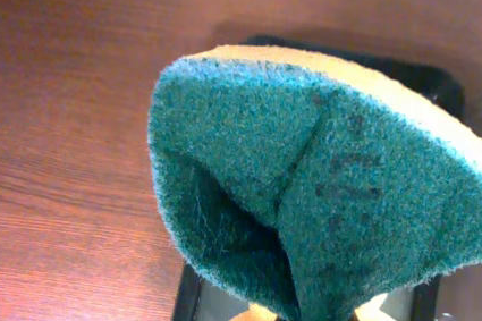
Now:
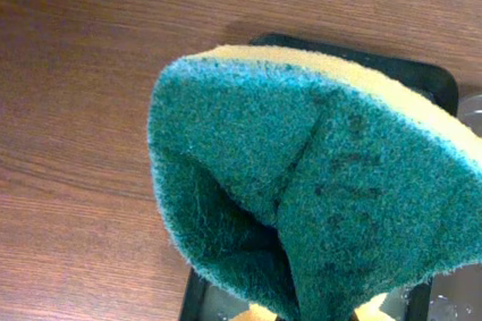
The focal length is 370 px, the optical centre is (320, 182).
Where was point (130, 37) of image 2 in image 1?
[114, 41]
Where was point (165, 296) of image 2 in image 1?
[153, 316]
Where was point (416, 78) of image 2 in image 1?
[418, 79]
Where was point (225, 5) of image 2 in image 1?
[213, 4]
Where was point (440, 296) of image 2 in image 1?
[446, 314]
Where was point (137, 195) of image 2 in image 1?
[123, 209]
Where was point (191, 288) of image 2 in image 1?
[179, 311]
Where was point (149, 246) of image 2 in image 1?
[136, 264]
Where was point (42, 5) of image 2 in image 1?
[19, 6]
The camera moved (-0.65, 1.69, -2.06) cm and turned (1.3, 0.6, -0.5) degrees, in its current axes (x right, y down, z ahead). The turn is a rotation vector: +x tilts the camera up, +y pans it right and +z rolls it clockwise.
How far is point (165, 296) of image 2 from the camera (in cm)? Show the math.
Same point in image 1: (153, 316)
Lens distortion: small
With the camera's turn undone = (153, 316) rotated by (-1.3, -0.6, 0.5) degrees = (146, 325)
Shift in y = 325 - 296 = 29 px
Pixels from centre = 325 - 182 = 143 px
Depth = (focal length × move down - pixels from centre × move ahead) / shift = (370 × 1.69 - 143 × (-2.06)) / 29 = (625.3 - (-294.58)) / 29 = 919.88 / 29 = 31.7 cm
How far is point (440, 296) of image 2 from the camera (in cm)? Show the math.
Same point in image 1: (446, 314)
Lens distortion: small
With the camera's turn undone = (446, 314) rotated by (-1.3, -0.6, 0.5) degrees = (442, 324)
Shift in y = 324 - 296 = 28 px
Pixels from centre = 324 - 182 = 142 px
Depth = (focal length × move down - pixels from centre × move ahead) / shift = (370 × 1.69 - 142 × (-2.06)) / 28 = (625.3 - (-292.52)) / 28 = 917.82 / 28 = 32.8 cm
